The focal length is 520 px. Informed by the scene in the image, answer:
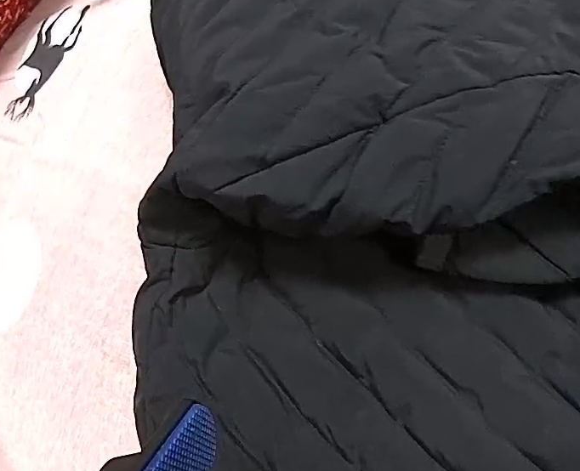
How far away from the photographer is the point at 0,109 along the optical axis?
36.8cm

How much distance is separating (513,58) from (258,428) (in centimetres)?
15.9

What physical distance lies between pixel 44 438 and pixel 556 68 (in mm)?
293

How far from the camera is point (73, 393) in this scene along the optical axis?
250mm

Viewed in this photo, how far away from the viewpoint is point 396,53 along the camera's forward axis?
6.52 inches

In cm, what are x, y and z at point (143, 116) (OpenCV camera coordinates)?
(-9.0, -7.0, 30.0)

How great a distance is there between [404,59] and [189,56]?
90 mm

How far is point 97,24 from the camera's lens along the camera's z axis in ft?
1.168

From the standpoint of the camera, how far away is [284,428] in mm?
184

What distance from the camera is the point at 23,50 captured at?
1.269ft

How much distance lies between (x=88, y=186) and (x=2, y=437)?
156 mm

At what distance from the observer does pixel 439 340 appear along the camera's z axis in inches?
7.09

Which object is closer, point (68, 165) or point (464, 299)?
point (464, 299)

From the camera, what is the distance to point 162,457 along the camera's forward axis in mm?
94

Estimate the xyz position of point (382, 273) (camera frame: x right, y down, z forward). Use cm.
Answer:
(3.5, 1.4, 19.6)

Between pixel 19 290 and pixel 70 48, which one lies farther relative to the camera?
pixel 70 48

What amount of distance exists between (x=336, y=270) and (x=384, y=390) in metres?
0.050

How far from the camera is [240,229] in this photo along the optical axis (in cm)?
21.2

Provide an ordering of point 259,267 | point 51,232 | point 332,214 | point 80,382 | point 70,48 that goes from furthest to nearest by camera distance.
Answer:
point 70,48
point 51,232
point 80,382
point 259,267
point 332,214

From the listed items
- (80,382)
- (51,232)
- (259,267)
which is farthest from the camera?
(51,232)

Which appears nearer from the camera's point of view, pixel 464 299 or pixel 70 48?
pixel 464 299

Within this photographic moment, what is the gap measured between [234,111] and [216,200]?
1.19 inches

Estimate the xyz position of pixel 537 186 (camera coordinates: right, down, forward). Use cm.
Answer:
(7.4, -1.5, 14.4)
